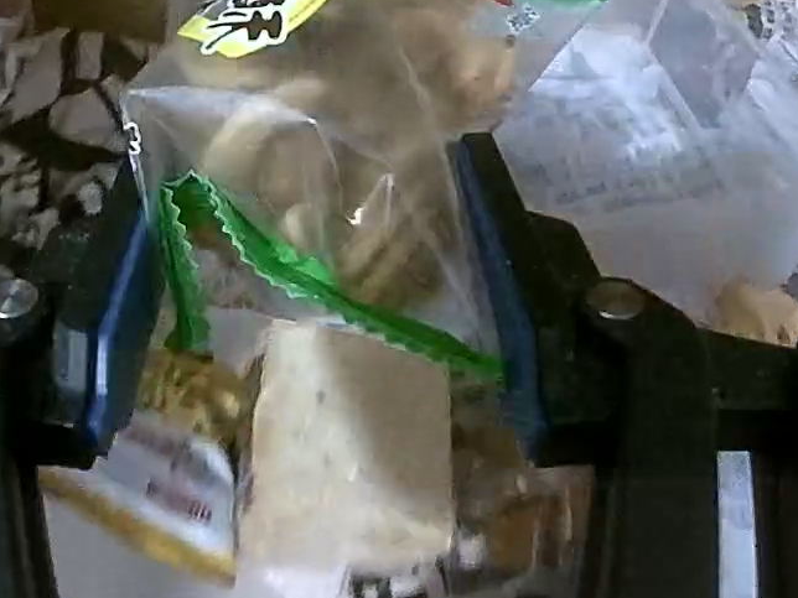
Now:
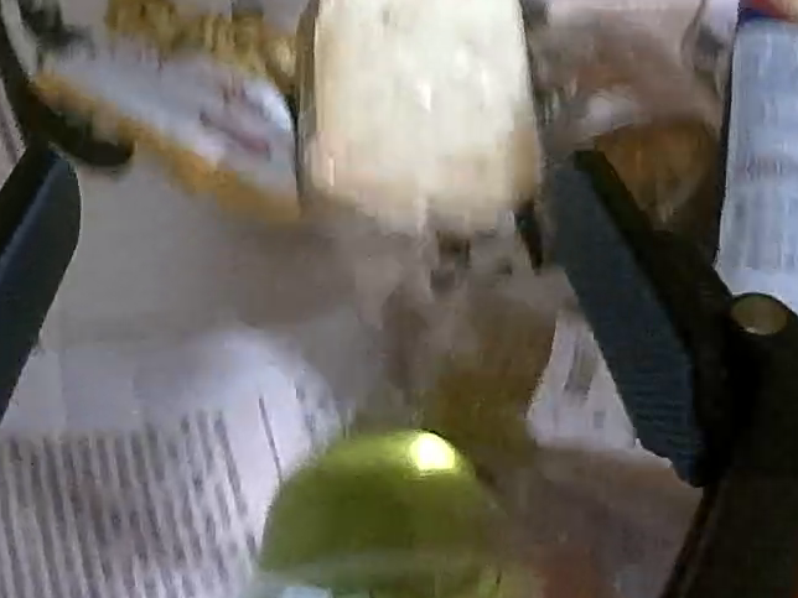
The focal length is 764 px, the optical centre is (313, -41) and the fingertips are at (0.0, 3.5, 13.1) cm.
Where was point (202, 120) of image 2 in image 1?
[149, 488]
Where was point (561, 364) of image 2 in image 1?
out of view
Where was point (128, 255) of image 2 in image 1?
[84, 577]
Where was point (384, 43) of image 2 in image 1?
[319, 421]
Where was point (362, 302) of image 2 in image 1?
out of view
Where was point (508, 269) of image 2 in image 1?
[422, 597]
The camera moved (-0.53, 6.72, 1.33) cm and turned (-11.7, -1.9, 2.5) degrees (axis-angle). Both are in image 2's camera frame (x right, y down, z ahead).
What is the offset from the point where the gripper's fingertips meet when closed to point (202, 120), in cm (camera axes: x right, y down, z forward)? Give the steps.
Match in image 1: (149, 488)
Lens distortion: too large to triangulate
Estimated depth ≈ 17.2 cm
Right of the camera = (x − centre x) × depth / focal length = (202 − 313) × 17.2 / 764 = -2.5 cm
Down from the camera = (y − centre y) × depth / focal length = (120 − (-41)) × 17.2 / 764 = 3.6 cm
From the fingertips = (right, down, depth) − fingertips = (-2.5, 3.6, 17.2) − (0.0, 3.5, 13.1) = (-2.5, 0.1, 4.1) cm
If I closed now, would that point be between the fingertips? no
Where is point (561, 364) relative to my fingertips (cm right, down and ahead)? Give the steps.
Match in image 1: out of view, so can't triangulate
Estimated depth ≈ 13.0 cm
Right of the camera ≈ 4.9 cm
Down from the camera ≈ 8.0 cm
From the fingertips = (right, down, depth) − fingertips = (4.9, 8.0, 13.0) − (0.0, 3.5, 13.1) = (4.9, 4.5, -0.1) cm
If I closed now, would that point be between the fingertips? no
